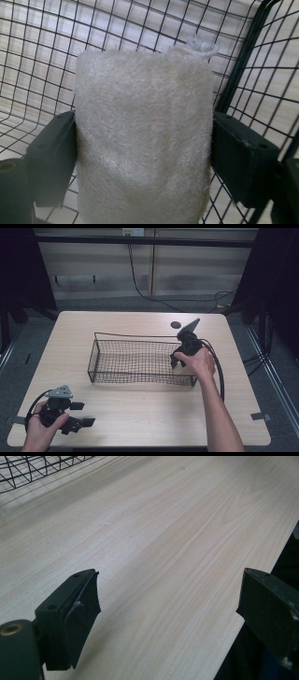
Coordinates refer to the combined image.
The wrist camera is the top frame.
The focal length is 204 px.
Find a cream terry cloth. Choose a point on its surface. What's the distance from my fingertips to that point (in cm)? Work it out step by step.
Where the fingertips would meet: at (139, 123), depth ≈ 11.2 cm
Cream terry cloth: at (142, 135), depth ≈ 7.4 cm
Ahead = object depth - fingertip depth = 7.4 - 11.2 = -3.8 cm
Right of the fingertips ≈ -0.2 cm
Down from the fingertips ≈ 0.2 cm
Straight-line distance = sqrt(ahead^2 + right^2 + down^2) = sqrt((-3.8)^2 + (-0.2)^2 + 0.2^2) = 3.8 cm
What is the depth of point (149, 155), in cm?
7.5
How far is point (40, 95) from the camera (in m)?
0.17
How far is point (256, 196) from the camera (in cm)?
6.8
